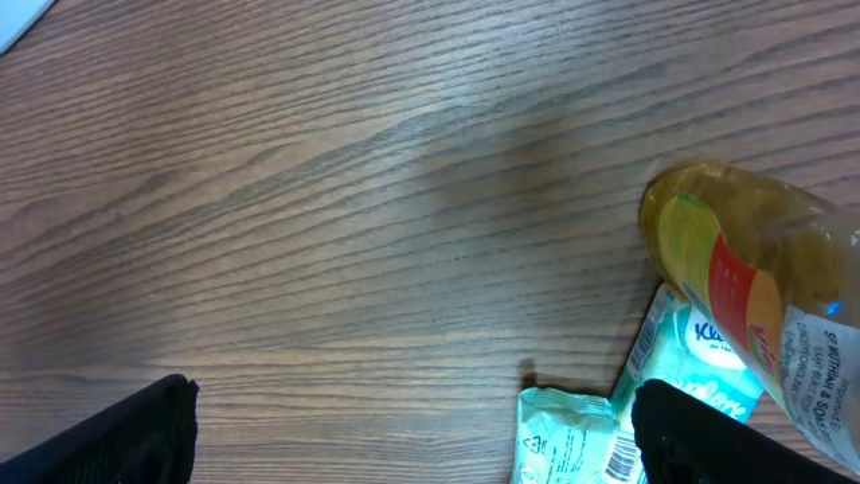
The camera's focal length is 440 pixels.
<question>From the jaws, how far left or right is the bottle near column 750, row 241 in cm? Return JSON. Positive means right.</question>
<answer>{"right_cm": 8.8}</answer>
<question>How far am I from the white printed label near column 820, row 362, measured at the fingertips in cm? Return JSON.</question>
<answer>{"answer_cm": 8.2}</answer>
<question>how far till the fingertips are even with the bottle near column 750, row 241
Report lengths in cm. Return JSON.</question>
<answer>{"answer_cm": 3.6}</answer>
